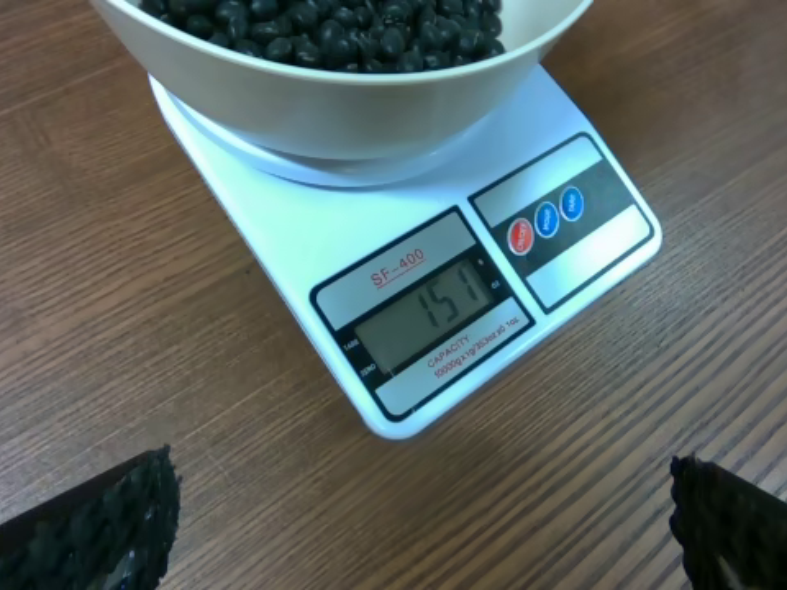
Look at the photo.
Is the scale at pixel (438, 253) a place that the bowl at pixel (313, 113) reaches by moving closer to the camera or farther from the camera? farther
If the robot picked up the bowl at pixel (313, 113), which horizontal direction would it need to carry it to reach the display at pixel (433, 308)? right
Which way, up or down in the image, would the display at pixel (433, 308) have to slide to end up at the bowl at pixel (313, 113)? up
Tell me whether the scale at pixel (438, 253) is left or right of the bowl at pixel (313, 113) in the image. right
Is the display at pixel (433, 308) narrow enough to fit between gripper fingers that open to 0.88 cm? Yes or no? no
